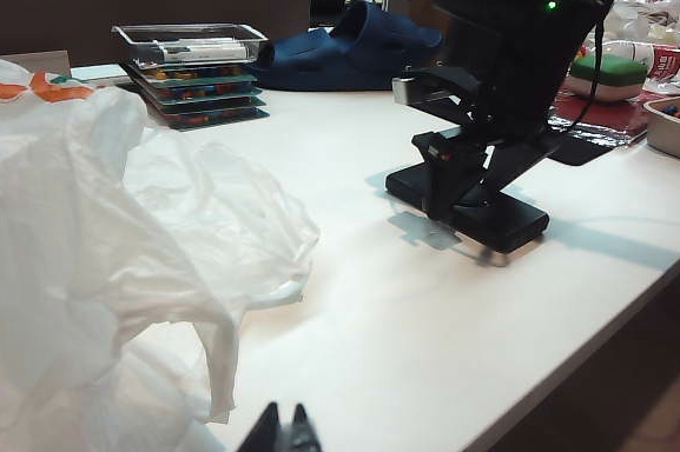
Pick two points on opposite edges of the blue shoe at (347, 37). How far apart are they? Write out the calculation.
Physical size ≈ 13.7 cm
Edge pixels: (347, 6), (347, 91)
Apparent size = 91 - 6 = 85 px
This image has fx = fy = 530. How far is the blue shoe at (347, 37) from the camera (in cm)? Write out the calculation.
Depth = focal length * physical size / apparent size = 530 * 13.7 / 85 = 85.4 cm
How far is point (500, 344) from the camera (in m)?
0.345
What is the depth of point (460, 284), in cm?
39.9
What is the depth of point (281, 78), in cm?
78.5
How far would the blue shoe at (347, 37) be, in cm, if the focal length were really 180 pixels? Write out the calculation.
Depth = focal length * physical size / apparent size = 180 * 13.7 / 85 = 29.0 cm
